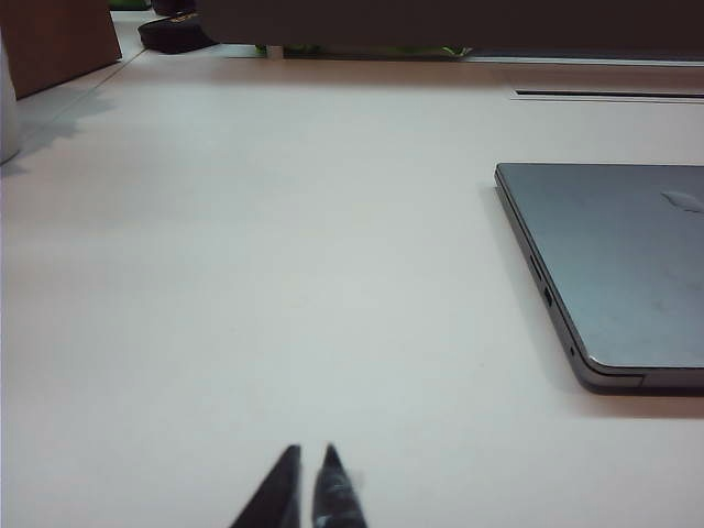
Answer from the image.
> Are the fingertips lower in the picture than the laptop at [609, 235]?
yes
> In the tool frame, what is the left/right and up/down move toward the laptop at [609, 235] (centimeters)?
right 17.5 / down 6.7
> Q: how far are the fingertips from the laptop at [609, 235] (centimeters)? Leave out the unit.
30.7
